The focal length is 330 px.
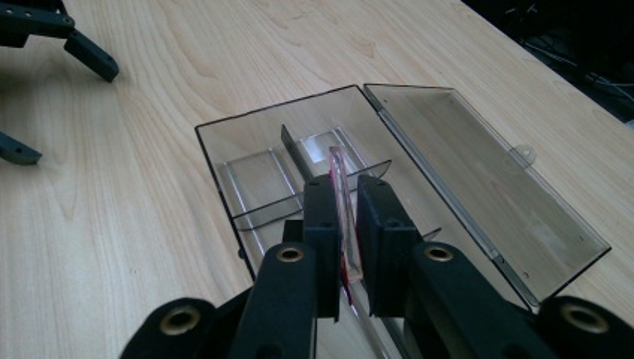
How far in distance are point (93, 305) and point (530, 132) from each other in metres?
0.375

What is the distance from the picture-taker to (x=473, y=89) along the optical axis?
13.23 inches

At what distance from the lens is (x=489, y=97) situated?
0.331 meters

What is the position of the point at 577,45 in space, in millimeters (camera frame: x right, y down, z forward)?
(1140, -582, 1406)

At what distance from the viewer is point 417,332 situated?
69 millimetres

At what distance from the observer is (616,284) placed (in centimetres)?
23.0

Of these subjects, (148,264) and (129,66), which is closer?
(148,264)

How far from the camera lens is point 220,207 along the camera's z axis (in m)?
0.230

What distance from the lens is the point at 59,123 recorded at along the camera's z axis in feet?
0.838

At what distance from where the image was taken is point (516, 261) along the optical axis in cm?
23.2

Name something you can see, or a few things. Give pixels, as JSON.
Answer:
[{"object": "thin flat card", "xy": [343, 217]}]

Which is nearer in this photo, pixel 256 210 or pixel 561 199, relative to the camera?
pixel 256 210

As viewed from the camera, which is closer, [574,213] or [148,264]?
[148,264]

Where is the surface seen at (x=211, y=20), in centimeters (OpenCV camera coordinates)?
(-11.4, -17.3, 35.2)

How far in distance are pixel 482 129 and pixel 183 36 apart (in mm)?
310

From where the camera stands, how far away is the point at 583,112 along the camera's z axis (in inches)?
13.16

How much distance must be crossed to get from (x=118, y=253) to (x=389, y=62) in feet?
0.990

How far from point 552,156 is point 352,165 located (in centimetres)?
19.1
